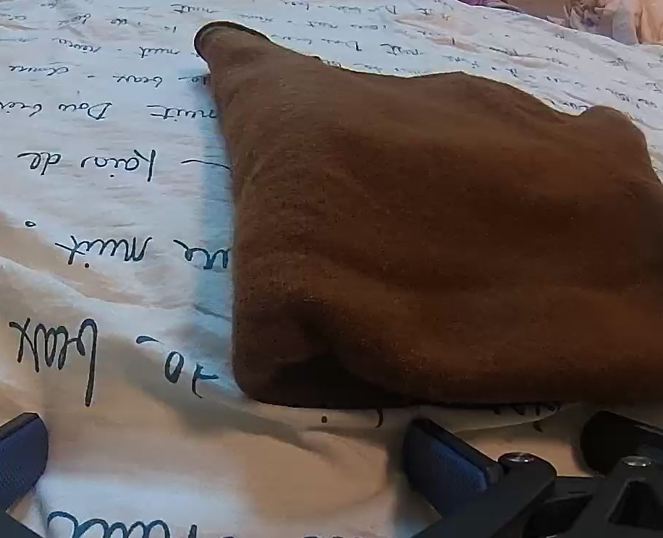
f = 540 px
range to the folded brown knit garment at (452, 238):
17.8 cm
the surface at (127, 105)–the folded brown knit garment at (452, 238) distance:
21.2 cm
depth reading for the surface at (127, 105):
29.0 cm
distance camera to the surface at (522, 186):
20.1 cm
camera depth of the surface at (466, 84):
29.7 cm
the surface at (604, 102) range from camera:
48.4 cm
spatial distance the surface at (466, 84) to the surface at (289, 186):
18.8 cm
